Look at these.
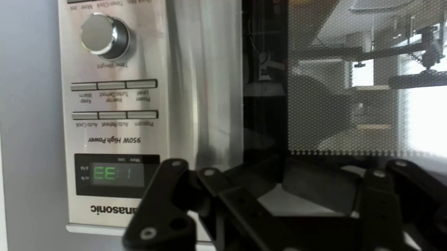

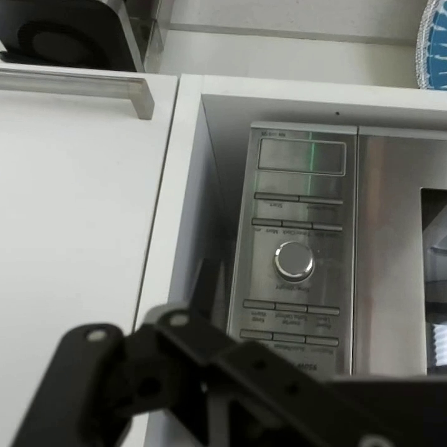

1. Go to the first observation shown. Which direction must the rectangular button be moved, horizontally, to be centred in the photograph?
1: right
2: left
1
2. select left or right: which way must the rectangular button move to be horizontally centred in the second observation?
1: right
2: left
2
